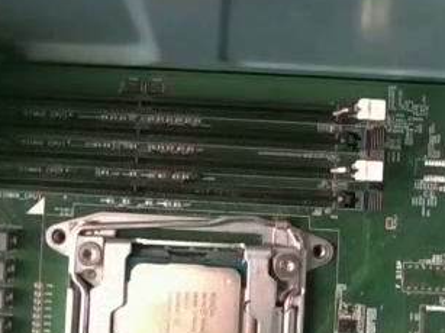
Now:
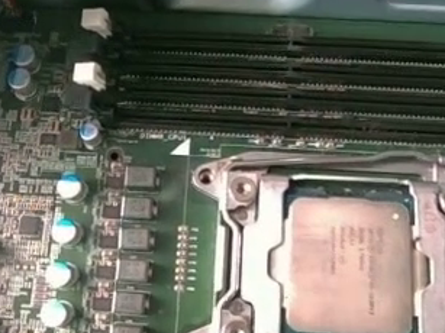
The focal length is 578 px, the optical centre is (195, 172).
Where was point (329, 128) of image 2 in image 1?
[176, 189]
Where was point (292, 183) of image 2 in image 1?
[135, 247]
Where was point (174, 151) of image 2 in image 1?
[30, 210]
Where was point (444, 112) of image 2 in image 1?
[287, 173]
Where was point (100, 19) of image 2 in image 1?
out of view
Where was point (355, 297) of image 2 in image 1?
out of view
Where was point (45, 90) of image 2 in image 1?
out of view
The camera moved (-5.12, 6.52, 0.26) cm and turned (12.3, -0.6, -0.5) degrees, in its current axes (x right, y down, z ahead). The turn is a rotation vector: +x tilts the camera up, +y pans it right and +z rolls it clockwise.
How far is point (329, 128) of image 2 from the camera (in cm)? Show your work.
Same point in image 1: (176, 189)
Lens distortion: small
Corrected for the turn = (176, 189) rotated by (-12.3, 0.6, 0.5) degrees = (181, 316)
Disparity in y = 316 - 128 = 188 px
Pixels from centre = 316 - 172 = 144 px
Depth = (focal length * move down - pixels from centre * move ahead) / disparity = (578 * 6.52 - 144 * 0.26) / 188 = (3768.56 - 37.44) / 188 = 3731.12 / 188 = 19.8 cm
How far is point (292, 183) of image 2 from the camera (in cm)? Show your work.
Same point in image 1: (135, 247)
Lens distortion: small
Corrected for the turn = (135, 247) rotated by (-12.3, 0.6, 0.5) degrees = (137, 378)
Disparity in y = 378 - 183 = 195 px
Pixels from centre = 378 - 172 = 206 px
Depth = (focal length * move down - pixels from centre * move ahead) / disparity = (578 * 6.52 - 206 * 0.26) / 195 = (3768.56 - 53.56) / 195 = 3715 / 195 = 19.1 cm
